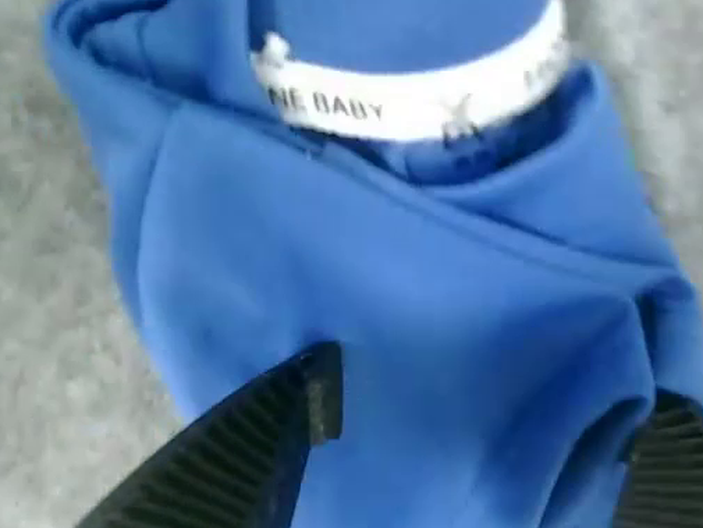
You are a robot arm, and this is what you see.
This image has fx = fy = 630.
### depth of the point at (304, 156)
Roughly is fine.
Approximately 10 centimeters.

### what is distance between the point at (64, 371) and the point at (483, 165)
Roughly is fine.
Approximately 10 centimeters.

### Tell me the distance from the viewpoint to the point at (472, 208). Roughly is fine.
Approximately 10 centimeters.

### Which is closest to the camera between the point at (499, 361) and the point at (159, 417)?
The point at (499, 361).

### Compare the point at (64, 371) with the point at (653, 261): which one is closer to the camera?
The point at (653, 261).

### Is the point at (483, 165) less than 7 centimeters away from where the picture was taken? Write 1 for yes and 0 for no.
0

